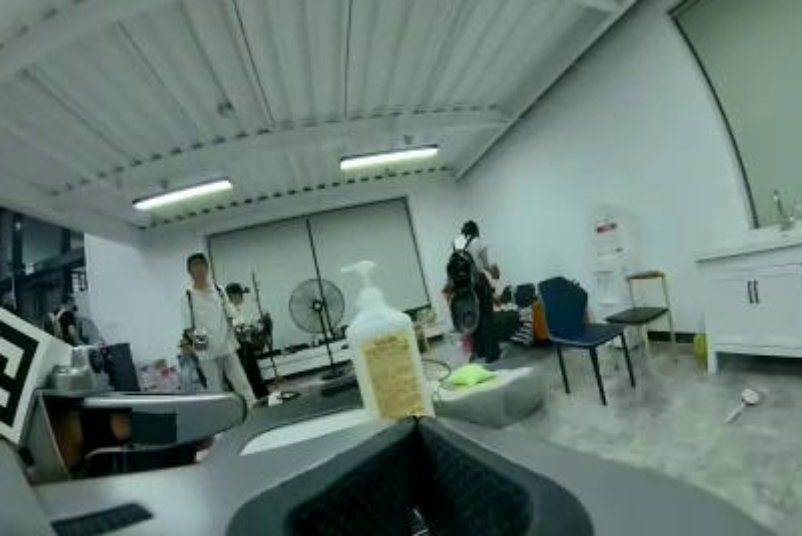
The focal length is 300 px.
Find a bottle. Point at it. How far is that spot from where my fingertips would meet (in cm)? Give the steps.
Where the fingertips would meet: pixel (401, 415), depth ≈ 10.7 cm
Bottle: pixel (387, 362), depth ≈ 42.7 cm
Forward = object depth - fingertip depth = 42.7 - 10.7 = 32.0 cm
Right of the fingertips ≈ -4.0 cm
Down from the fingertips ≈ 7.6 cm
Total distance = √(forward² + right² + down²) = √(32.0² + (-4.0)² + 7.6²) = 33.1 cm
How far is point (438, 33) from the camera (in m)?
2.067
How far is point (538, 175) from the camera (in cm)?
345.1
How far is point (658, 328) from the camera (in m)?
2.308
